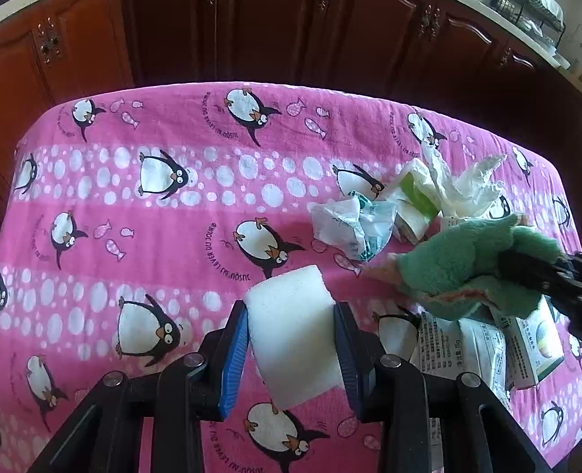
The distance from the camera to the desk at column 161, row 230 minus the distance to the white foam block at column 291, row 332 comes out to 10.3 cm.
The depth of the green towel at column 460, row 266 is 15.5 cm.
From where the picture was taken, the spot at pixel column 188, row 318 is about 17.8 cm away.
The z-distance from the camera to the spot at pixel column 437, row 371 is 15.2 cm.
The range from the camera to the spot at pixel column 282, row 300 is 11.3 cm.
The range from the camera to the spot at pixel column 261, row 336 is 10.7 cm.
